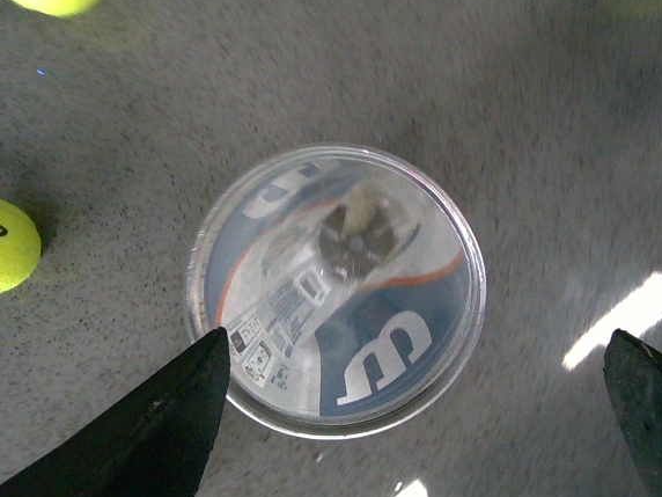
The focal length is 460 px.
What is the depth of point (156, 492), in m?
0.074
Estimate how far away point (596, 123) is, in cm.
32.5
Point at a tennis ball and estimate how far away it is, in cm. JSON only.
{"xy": [19, 235], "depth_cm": 29.5}
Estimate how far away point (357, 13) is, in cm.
32.3
